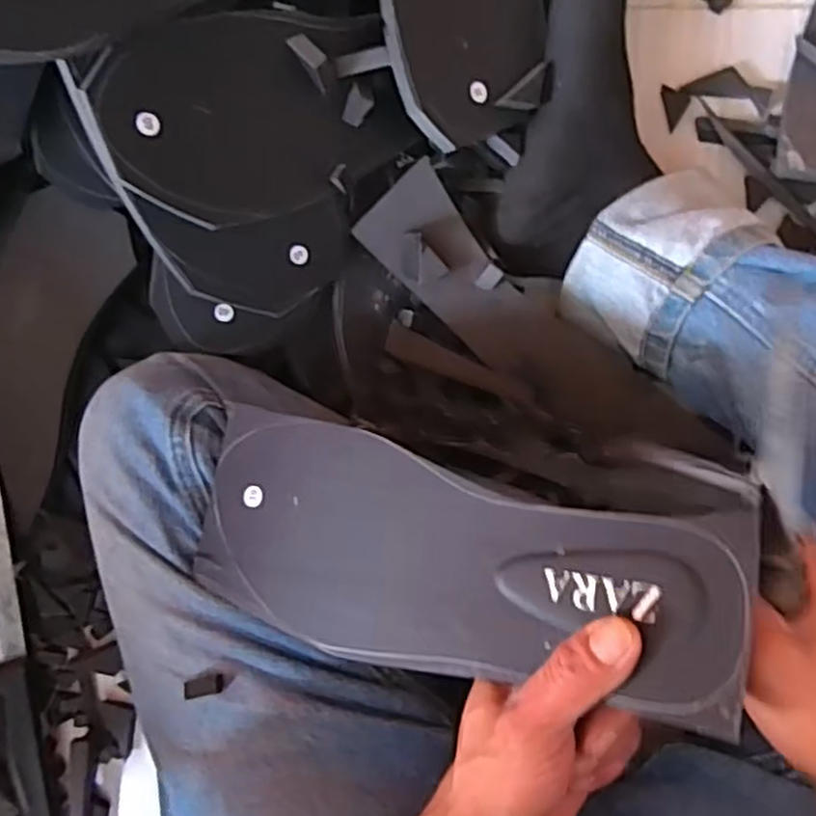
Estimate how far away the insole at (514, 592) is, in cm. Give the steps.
Edge pixels: (213, 506), (750, 625)
Actual size ≈ 24.4 cm
Size in the image = √((750 − 213)² + (625 − 506)²) = 550 px
Focal length ≈ 740 px
Distance from the camera = focal length × actual size / size in the image = 740 × 24.4 / 550 = 32.8 cm
